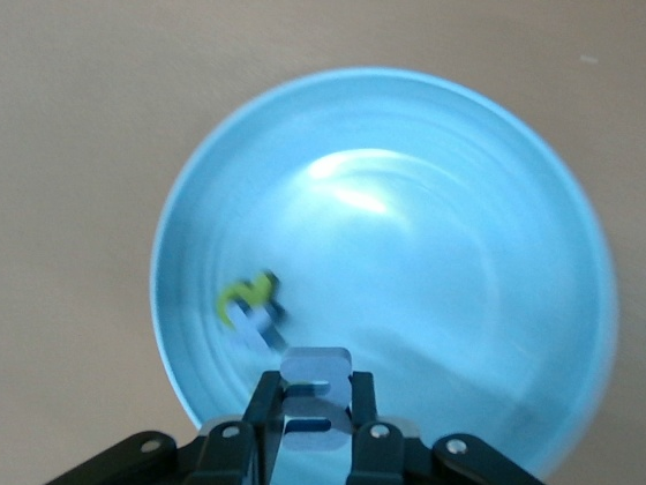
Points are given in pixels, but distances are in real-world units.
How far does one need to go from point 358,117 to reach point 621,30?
11.5 centimetres

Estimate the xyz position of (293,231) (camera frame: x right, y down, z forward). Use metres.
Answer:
(-0.014, -0.005, 0.220)

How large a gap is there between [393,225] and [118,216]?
0.497 feet

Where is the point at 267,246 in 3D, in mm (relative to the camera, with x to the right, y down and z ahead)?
(-27, 2, 224)

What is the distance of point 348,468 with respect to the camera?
0.22 m

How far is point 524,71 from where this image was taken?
7.48 inches

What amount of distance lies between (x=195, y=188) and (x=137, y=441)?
124 millimetres

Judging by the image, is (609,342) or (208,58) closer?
(609,342)

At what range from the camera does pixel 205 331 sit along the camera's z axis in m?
0.23

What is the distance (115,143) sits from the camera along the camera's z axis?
24.6cm

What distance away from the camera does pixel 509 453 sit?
0.628ft

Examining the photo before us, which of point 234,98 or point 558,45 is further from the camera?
point 234,98

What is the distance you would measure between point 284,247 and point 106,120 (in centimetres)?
12.2

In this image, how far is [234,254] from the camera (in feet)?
0.74

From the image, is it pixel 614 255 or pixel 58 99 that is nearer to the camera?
pixel 614 255

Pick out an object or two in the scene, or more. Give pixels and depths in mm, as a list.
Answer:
- blue plate (433, 252): 203 mm

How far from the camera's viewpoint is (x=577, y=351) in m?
0.18

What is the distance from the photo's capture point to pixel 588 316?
176 mm
